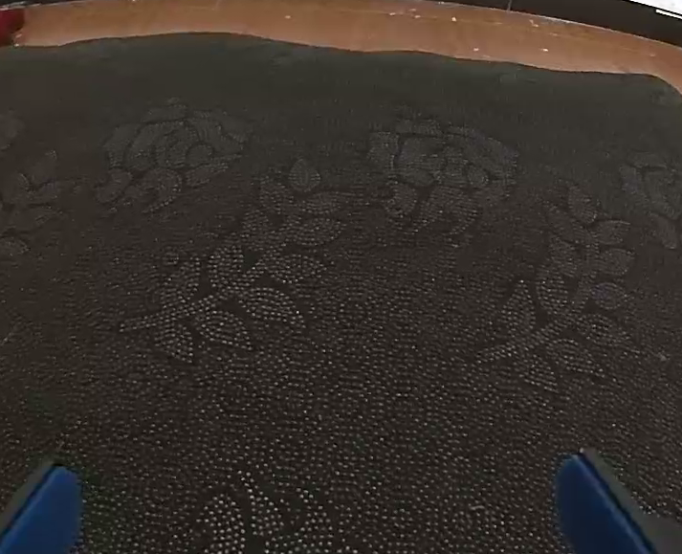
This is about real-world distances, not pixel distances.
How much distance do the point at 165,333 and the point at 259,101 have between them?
184mm

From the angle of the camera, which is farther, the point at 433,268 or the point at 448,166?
the point at 448,166

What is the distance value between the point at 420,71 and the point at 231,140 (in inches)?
6.03

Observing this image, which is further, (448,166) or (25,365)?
(448,166)

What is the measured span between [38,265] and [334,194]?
0.164 m

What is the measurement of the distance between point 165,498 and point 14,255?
16.5 centimetres

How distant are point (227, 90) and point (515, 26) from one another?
4.186ft

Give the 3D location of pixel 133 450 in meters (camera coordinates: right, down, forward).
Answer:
(-0.084, 0.070, 0.221)

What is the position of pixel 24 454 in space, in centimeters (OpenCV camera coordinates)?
(-13.4, 7.5, 21.5)

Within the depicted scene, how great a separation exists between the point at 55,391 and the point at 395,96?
0.280 m

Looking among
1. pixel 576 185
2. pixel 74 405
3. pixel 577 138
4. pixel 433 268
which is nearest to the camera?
pixel 74 405

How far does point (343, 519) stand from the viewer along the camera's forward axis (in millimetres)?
208

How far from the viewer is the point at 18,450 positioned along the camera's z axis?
0.216m

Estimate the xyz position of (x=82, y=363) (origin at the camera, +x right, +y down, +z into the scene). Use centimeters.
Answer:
(-11.7, 3.8, 24.5)

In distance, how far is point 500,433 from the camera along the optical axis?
233 mm

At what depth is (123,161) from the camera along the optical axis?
332 mm

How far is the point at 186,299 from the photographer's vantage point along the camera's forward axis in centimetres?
27.0

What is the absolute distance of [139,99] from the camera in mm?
375

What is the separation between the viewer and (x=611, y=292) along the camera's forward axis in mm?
283

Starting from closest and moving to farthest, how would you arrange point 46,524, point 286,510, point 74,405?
point 46,524 → point 286,510 → point 74,405

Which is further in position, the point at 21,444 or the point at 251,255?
the point at 251,255

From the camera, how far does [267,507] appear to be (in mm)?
210

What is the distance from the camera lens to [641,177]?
0.346 metres
